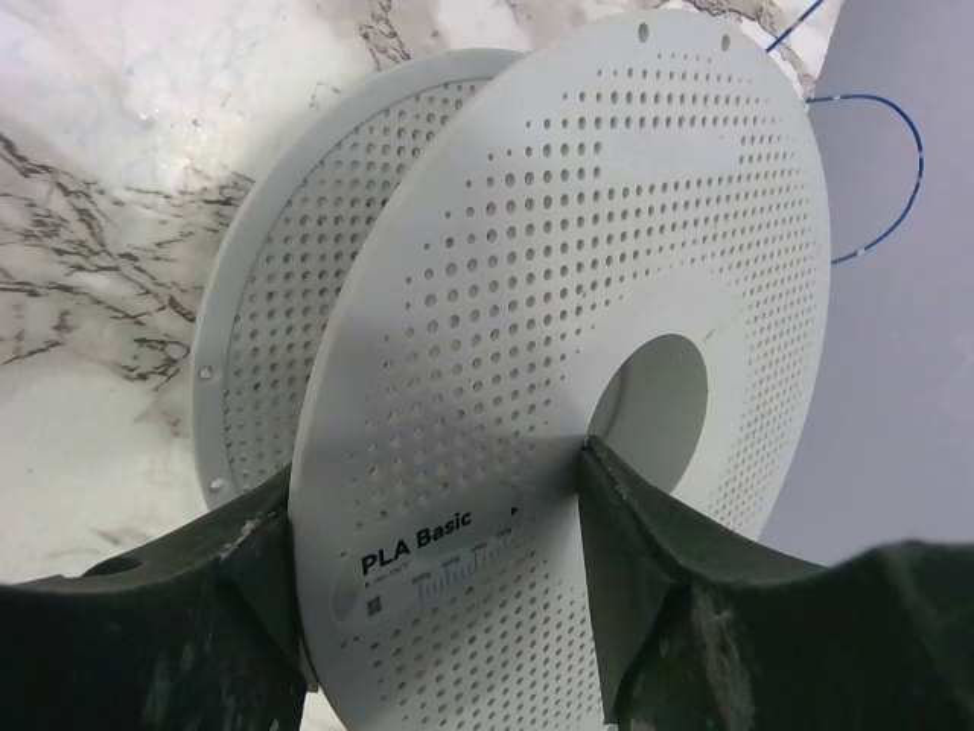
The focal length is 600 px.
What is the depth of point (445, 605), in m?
0.118
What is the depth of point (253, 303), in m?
0.164
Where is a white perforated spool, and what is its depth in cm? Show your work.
Position in the image: (302, 224)
Edges: (196, 456), (420, 59)
Apparent size = √((420 - 196)² + (456 - 59)²) = 456 px
Real size ≈ 12.9 cm
Distance = focal length · real size / apparent size = 600 · 12.9 / 456 = 17.0 cm
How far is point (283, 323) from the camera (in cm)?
16.9
